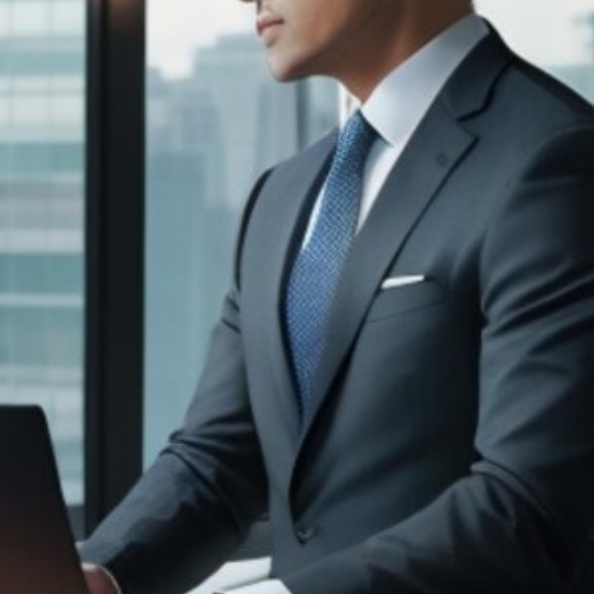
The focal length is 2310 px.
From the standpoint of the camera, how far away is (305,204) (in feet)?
7.65

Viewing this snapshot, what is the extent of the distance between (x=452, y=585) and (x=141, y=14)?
2601 millimetres

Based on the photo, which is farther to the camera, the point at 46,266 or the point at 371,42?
the point at 46,266

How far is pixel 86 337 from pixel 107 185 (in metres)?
0.29

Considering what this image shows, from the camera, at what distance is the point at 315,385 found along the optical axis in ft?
6.99

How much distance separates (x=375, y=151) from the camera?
225 cm

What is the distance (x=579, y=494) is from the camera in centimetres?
197

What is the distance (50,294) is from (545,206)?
7.73 ft

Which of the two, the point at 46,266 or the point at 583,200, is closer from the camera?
the point at 583,200

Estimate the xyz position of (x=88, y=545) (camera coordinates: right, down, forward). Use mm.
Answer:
(-199, 237, 2198)

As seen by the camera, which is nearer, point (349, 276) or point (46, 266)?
point (349, 276)

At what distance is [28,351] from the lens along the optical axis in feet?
13.9

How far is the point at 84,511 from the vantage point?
434cm

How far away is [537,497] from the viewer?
194 centimetres

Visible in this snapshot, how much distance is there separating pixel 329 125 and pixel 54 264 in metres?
0.82

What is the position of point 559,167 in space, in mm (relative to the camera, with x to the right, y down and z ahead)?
(230, -114, 2044)

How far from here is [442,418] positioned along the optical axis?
6.83 feet

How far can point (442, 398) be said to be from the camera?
2.08 m

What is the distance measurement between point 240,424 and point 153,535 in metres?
0.19

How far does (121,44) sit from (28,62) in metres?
0.20

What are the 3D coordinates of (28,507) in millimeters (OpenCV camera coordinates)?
(-181, 142, 1556)
